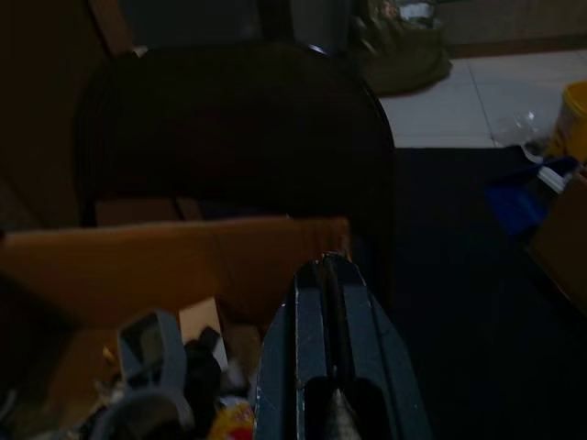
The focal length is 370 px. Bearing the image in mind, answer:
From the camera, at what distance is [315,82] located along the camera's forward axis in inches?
14.22

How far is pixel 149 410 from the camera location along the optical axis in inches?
10.39

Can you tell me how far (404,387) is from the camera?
68 mm

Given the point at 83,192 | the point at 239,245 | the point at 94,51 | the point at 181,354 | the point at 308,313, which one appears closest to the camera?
the point at 308,313

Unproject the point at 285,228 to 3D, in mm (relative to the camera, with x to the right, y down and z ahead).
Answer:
(-9, 15, 386)

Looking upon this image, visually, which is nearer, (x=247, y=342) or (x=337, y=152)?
(x=337, y=152)

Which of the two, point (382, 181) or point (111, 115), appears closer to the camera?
point (382, 181)

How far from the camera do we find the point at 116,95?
443 millimetres

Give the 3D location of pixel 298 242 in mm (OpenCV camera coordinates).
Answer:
(5, 30, 394)

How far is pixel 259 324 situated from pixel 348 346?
1.430 feet

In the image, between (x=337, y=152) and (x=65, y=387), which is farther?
(x=65, y=387)

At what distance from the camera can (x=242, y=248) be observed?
406 millimetres

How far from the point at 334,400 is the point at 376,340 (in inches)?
0.57

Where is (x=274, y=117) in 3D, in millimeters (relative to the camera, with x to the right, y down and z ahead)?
(-20, -98, 381)

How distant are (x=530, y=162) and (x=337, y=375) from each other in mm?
1516

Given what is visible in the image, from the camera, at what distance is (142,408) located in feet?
0.86

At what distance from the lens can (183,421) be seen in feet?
0.81

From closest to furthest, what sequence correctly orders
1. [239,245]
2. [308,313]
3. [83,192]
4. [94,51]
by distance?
1. [308,313]
2. [239,245]
3. [83,192]
4. [94,51]

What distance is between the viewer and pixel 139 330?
33.0cm

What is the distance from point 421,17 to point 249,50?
153.8 centimetres

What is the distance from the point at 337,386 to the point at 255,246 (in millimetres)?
338

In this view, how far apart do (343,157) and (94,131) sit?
318mm

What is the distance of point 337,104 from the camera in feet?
1.18
